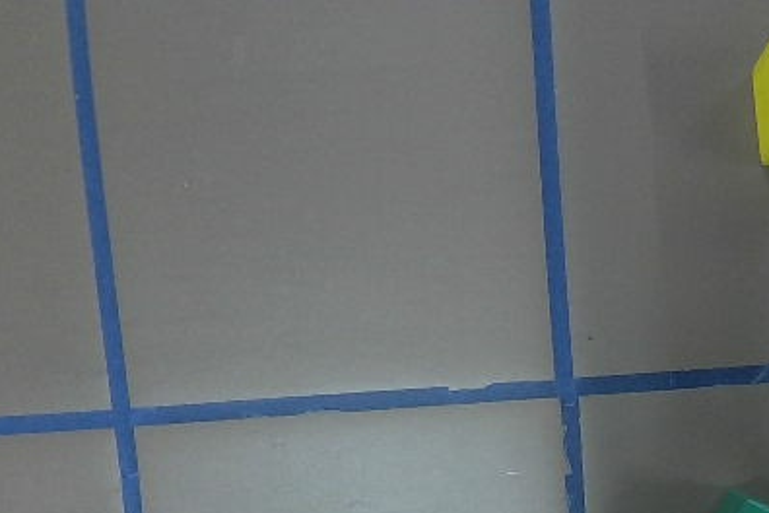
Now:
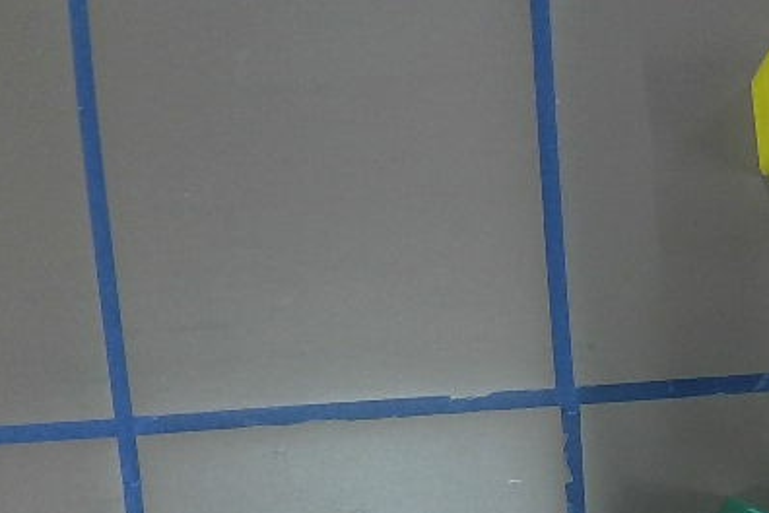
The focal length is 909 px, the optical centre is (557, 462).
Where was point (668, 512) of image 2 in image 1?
[668, 503]
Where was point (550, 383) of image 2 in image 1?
[549, 375]
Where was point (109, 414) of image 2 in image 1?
[107, 405]
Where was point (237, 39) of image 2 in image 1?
[235, 28]
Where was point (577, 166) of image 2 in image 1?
[577, 156]
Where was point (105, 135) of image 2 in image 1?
[102, 124]
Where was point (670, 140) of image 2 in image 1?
[671, 130]
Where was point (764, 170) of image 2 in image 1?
[764, 160]
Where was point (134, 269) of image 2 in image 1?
[132, 259]
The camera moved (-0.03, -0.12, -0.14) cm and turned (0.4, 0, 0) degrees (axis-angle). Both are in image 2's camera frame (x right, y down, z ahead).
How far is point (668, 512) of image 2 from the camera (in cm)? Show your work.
Match in image 1: (668, 503)
Lens distortion: small
Corrected for the turn = (668, 503) rotated by (-0.4, 0, 0) degrees = (668, 509)
Parallax in y = 509 − 512 = -3 px, too small to triangulate
Depth by eye ≈ 48.5 cm
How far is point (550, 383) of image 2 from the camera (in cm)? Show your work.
Match in image 1: (549, 375)
Lens distortion: small
Corrected for the turn = (549, 375) rotated by (-0.4, 0, 0) degrees = (549, 381)
Parallax in y = 381 − 383 = -2 px, too small to triangulate
Depth by eye ≈ 47.5 cm
